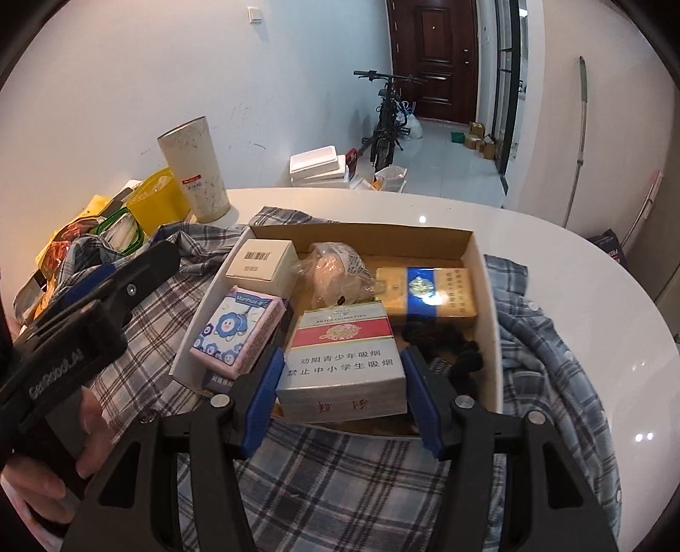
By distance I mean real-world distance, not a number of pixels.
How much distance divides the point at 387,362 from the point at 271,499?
5.75 inches

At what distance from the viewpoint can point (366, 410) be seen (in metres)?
0.104

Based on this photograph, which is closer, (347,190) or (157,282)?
(157,282)

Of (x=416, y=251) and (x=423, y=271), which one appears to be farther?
(x=416, y=251)

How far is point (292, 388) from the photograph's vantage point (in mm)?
101

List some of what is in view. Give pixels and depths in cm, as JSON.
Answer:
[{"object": "gold carton", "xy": [427, 293], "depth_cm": 20.9}, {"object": "red-and-white cigarette carton", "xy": [342, 359], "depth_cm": 11.6}]

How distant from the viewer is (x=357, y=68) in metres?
1.774

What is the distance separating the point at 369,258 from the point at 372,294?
0.208 ft

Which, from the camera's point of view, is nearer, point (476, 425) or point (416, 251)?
point (476, 425)

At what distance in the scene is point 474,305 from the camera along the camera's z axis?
0.197 meters

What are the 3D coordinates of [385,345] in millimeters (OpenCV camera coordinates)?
(22, 30, 121)

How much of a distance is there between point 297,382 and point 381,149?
1.822 meters

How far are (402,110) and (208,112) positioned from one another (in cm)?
212.4

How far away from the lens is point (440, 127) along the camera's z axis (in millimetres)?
2915

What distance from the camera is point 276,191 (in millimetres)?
429

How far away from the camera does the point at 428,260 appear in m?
0.255

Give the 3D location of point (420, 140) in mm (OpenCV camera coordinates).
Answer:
(936, -1635, 2557)

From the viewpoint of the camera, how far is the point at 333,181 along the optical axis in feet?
4.191
